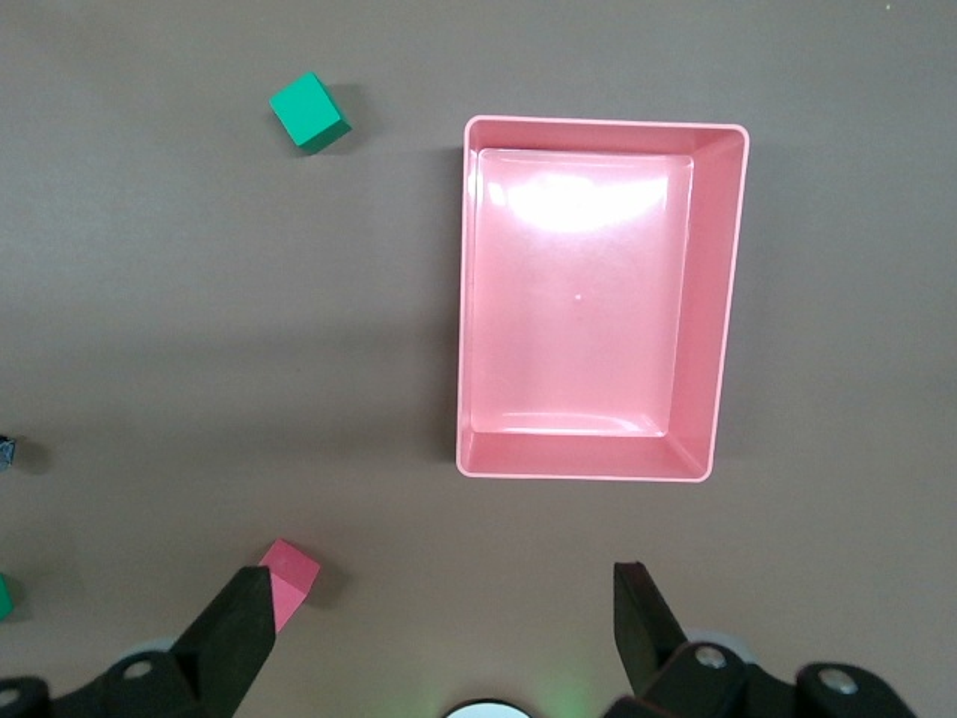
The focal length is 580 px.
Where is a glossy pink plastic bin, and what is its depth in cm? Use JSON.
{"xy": [600, 225], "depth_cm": 58.8}
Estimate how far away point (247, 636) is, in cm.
13.2
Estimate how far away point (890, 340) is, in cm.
61.4
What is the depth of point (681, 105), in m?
0.57
